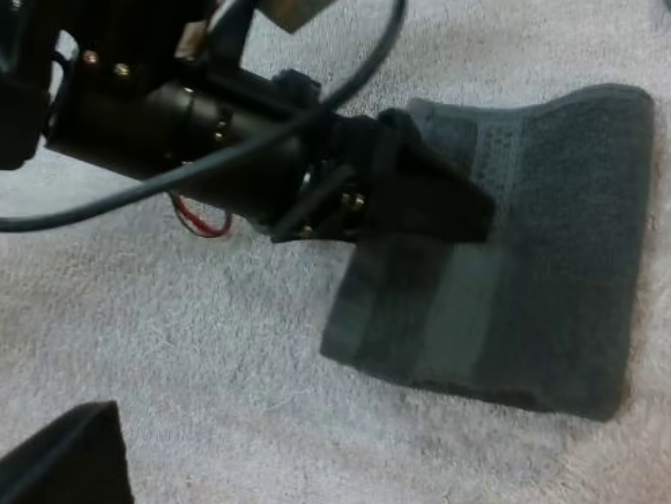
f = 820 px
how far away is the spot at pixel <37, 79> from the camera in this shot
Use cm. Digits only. 29
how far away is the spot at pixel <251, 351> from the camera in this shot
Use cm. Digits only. 46
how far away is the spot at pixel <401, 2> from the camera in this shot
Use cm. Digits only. 49
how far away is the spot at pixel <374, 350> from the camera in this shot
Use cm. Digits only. 42
